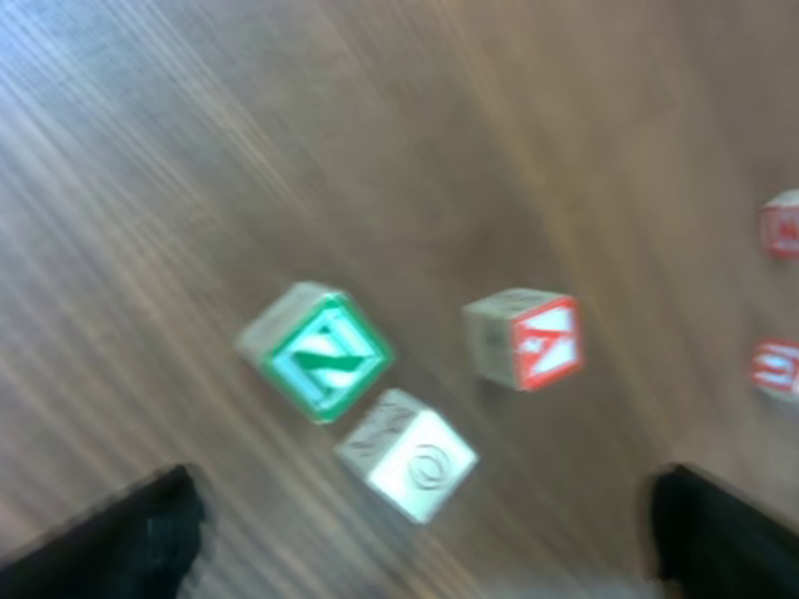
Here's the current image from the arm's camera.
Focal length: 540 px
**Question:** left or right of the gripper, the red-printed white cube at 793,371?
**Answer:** right

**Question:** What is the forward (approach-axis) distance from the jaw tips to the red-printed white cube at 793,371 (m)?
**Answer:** 0.199 meters

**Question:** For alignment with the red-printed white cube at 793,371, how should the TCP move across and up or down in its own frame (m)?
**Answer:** 0.215 meters right and 0.107 meters down

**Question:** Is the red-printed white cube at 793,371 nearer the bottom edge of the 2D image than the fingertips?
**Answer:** no

